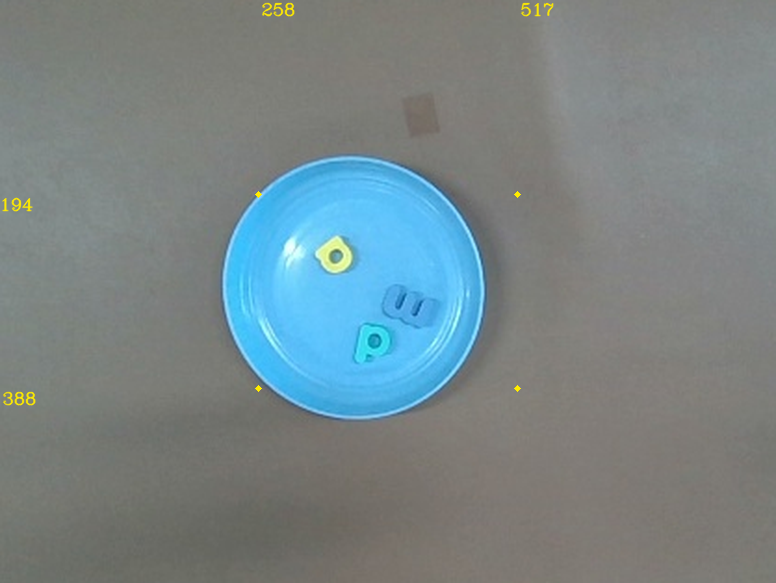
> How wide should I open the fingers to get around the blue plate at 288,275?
roughly 19.6 cm
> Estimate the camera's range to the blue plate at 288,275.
roughly 55.9 cm
